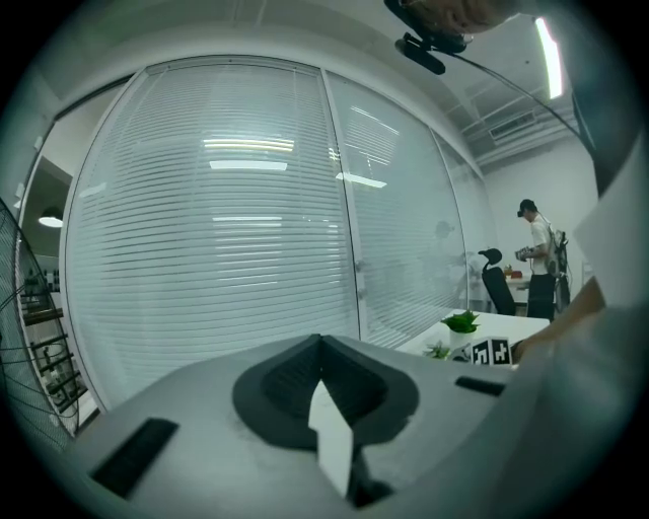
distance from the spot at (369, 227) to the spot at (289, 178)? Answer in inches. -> 13.2 inches
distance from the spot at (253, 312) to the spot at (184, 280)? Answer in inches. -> 8.2 inches
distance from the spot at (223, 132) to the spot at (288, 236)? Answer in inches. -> 17.3 inches
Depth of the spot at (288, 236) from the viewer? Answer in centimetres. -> 44.5 centimetres
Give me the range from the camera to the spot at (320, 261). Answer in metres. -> 0.480 metres
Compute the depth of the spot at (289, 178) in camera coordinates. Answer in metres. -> 0.458 metres
